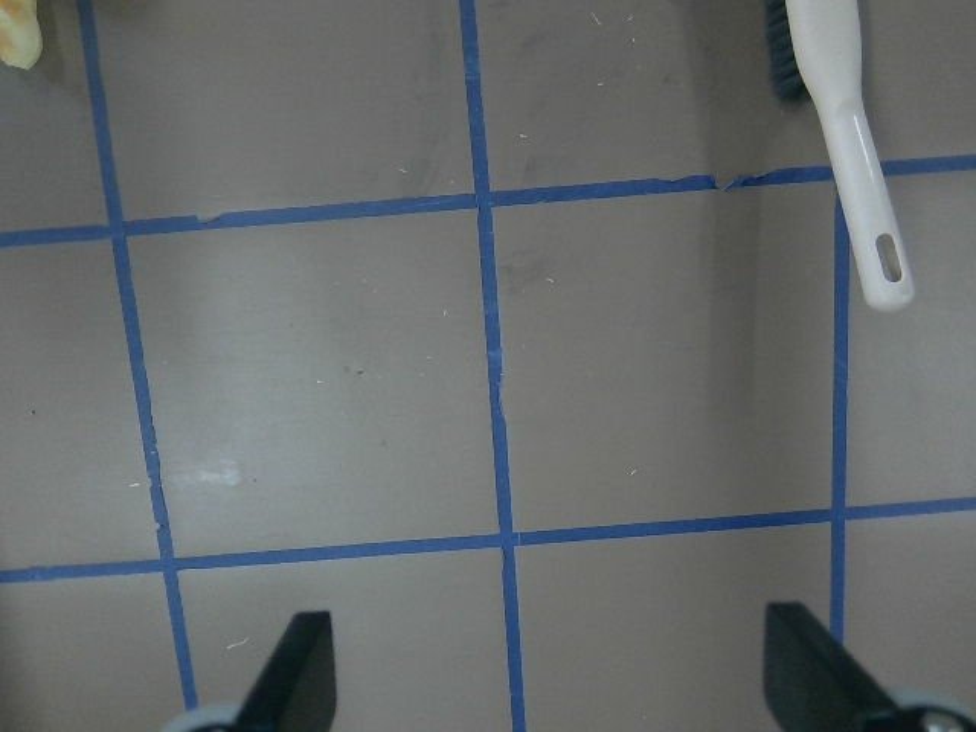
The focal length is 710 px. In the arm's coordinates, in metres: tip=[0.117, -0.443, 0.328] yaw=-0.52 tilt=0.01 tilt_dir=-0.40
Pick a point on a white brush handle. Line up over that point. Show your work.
White brush handle: at (876, 237)
Going straight down, the gripper lands at: (507, 402)
Offset right in the image: about 0.205 m
Offset up in the image: about 0.101 m
Image right, in the arm's axes = (cos(yaw), sin(yaw)) = (cos(-0.52), sin(-0.52)) = (0.868, -0.497)
Image up, in the arm's axes = (-sin(yaw), cos(yaw)) = (0.497, 0.868)
Move = offset right * image right + offset up * image up = 0.205 * (0.868, -0.497) + 0.101 * (0.497, 0.868) = (0.228, -0.014) m
Goal = tip + move = (0.117, -0.443) + (0.228, -0.014) = (0.345, -0.457) m
Distance to move = sqrt(0.228^2 + (-0.014)^2) = 0.228 m
Lined up already (within 0.02 m)? 0.228 >= 0.02, so no
